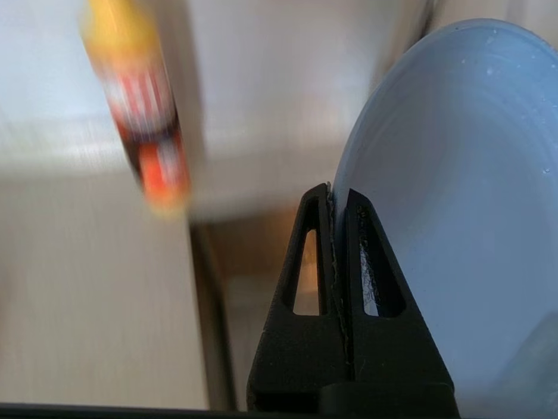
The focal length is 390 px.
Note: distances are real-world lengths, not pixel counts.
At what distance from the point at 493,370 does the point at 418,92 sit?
0.441 ft

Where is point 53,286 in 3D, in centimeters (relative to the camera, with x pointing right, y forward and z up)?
(-21.3, 37.0, -7.3)

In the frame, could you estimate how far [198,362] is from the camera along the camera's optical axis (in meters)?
0.34

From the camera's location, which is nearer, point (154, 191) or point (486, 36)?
point (486, 36)

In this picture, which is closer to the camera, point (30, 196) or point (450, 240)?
point (450, 240)

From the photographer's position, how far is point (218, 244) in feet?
1.55

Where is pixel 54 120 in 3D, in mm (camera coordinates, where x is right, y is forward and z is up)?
(-242, 425, 96)

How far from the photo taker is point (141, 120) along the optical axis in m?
0.35

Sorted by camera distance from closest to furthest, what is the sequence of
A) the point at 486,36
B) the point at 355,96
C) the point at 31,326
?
the point at 486,36
the point at 31,326
the point at 355,96

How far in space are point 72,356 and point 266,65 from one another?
1.113 feet

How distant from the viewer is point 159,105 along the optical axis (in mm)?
348

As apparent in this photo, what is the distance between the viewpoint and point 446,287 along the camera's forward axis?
17.2 centimetres

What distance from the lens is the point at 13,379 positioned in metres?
0.32

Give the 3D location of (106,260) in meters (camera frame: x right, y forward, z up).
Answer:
(-0.171, 0.388, -0.051)

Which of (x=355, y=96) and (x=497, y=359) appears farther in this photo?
(x=355, y=96)

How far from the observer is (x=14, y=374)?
32.5 centimetres

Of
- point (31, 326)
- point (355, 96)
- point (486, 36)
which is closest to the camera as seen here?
point (486, 36)

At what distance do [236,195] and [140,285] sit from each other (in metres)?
0.14

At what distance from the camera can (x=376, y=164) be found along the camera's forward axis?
0.15 meters

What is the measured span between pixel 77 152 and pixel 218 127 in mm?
165

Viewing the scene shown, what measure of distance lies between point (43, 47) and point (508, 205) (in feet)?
1.33

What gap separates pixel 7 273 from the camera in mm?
376

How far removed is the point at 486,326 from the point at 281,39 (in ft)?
1.10
